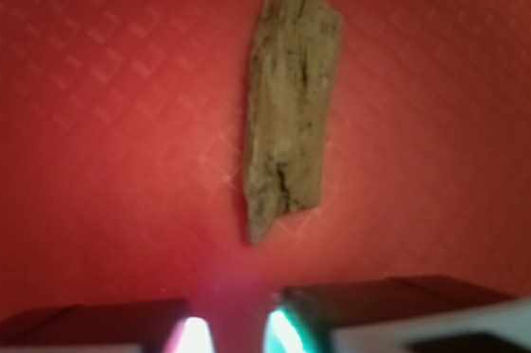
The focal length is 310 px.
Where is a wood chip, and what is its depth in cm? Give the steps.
Location: (289, 108)
Edges: (247, 111), (326, 121)
Size in pixels = sqrt((326 - 247)^2 + (121 - 111)^2) = 80 px
Actual size: about 2.1 cm
Distance from the camera = focal length * actual size / size in pixels = 310 * 2.1 / 80 = 8.1 cm
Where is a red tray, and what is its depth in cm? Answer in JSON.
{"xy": [78, 145], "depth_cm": 8.1}
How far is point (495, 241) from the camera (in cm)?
8.9
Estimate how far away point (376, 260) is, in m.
0.09
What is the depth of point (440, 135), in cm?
8.7
